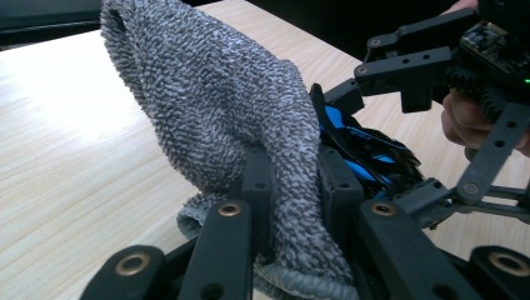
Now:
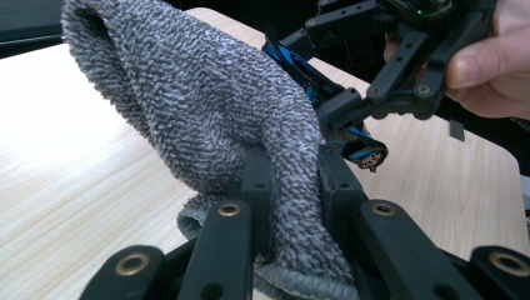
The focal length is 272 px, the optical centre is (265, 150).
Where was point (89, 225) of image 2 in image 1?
[116, 216]
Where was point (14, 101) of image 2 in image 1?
[53, 84]
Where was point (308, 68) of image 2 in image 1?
moved
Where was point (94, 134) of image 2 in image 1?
[126, 122]
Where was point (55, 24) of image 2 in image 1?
[95, 10]
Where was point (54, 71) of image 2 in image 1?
[92, 56]
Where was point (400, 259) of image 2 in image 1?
on the gripper
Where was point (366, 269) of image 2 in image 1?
on the gripper
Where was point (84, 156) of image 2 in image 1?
[115, 144]
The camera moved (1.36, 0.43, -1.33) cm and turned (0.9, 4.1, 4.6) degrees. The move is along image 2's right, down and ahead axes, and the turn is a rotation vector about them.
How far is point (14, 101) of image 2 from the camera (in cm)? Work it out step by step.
Match in image 1: (53, 84)
Lens distortion: small
Without the rotation = (53, 84) rotated by (-0.9, -4.1, -4.6) degrees = (16, 104)
Parallax in y = 104 − 101 = 3 px, too small to triangulate
Estimated depth ≈ 28.0 cm
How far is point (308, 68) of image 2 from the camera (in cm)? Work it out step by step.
Match in image 1: it moved, so can't triangulate
Estimated depth ≈ 18.0 cm
